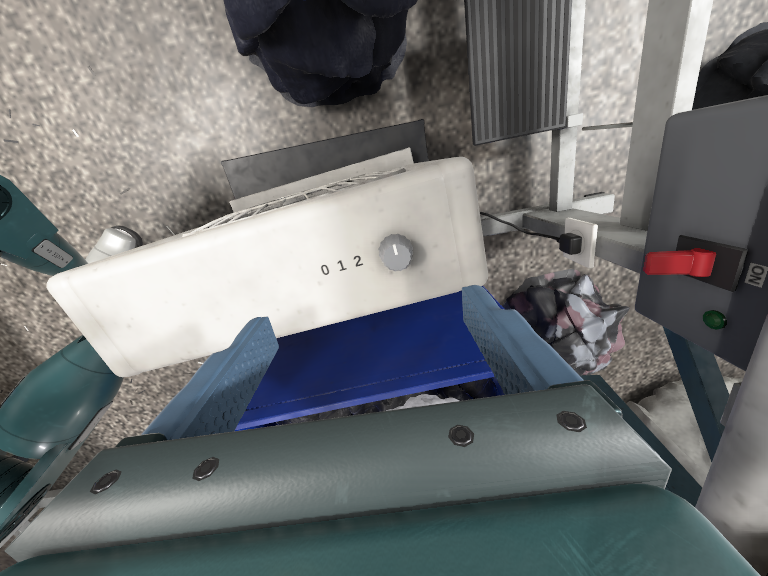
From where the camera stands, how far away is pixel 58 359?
1.411 ft

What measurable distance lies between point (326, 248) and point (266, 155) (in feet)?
1.568

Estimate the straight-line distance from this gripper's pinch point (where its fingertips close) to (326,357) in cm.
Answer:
45.2

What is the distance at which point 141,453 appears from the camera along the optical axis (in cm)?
6.3

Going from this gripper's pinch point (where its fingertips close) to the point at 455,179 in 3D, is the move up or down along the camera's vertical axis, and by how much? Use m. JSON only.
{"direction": "up", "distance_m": 0.104}

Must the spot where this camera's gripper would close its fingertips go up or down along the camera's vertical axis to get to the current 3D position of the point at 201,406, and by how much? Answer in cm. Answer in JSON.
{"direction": "down", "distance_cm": 2.3}

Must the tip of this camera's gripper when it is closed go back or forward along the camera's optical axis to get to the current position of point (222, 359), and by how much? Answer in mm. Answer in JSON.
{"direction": "back", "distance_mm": 36}

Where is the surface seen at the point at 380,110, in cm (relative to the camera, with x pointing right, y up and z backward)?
(-0.9, 45.1, -72.9)

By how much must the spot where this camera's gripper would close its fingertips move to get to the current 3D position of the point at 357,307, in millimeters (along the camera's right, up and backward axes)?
(-16, -3, -122)

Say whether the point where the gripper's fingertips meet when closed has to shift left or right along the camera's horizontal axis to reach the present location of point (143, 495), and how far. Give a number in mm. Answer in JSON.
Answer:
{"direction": "left", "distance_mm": 36}

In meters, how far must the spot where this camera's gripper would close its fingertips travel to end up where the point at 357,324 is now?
0.524

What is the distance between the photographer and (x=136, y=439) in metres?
0.079

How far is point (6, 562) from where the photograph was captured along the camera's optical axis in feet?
4.691

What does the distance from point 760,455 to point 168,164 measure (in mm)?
1070

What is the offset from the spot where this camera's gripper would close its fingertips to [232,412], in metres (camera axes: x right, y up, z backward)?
(-0.047, -0.031, 0.045)

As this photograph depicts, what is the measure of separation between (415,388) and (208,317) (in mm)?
300

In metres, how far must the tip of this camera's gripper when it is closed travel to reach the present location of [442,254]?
0.129

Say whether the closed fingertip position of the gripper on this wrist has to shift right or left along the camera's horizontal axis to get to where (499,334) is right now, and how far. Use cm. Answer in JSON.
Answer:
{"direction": "right", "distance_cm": 5.1}

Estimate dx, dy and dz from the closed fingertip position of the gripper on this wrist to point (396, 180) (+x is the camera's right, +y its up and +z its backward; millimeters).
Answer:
(19, 104, -83)

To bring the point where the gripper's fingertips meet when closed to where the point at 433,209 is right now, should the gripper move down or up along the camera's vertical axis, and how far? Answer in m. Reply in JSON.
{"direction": "up", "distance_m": 0.082}
